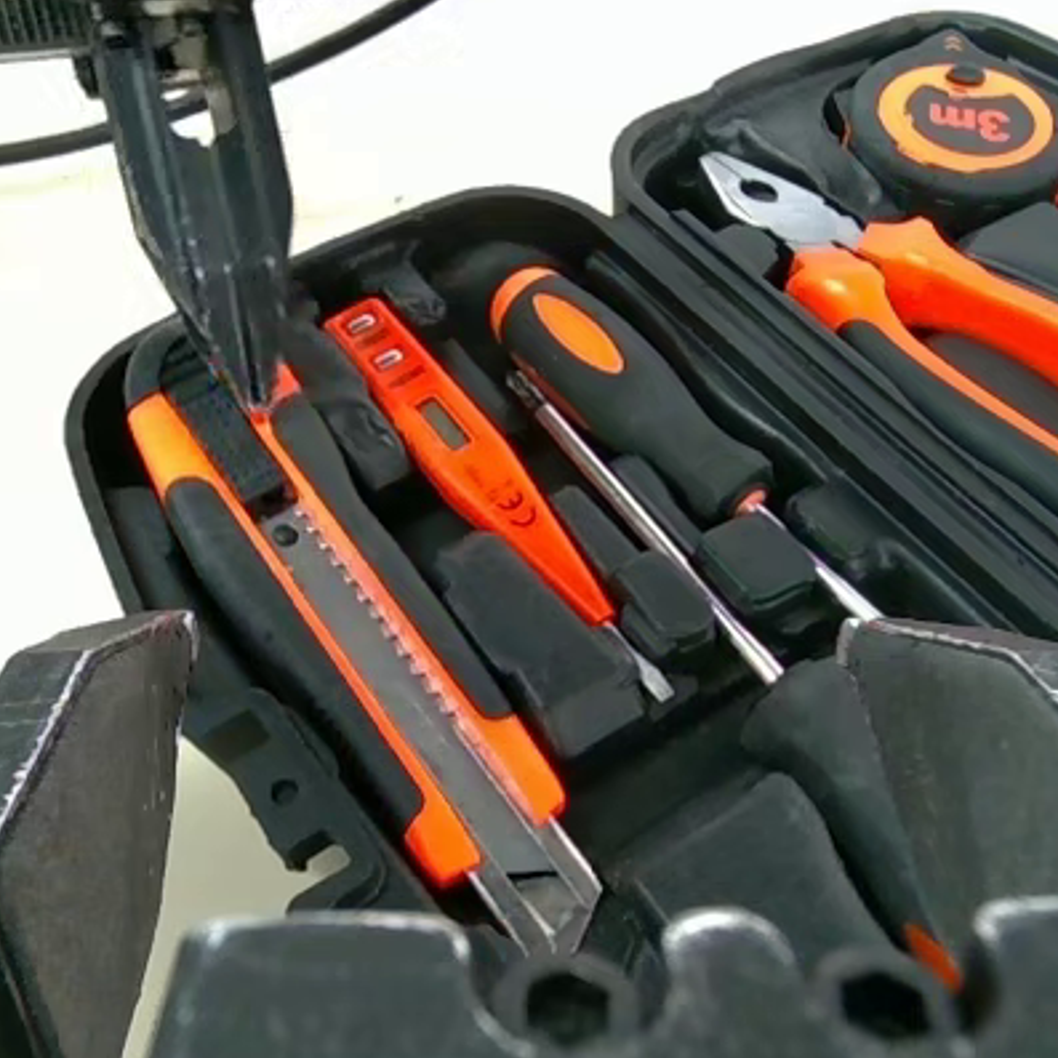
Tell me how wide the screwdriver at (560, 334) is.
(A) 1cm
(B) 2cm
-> B
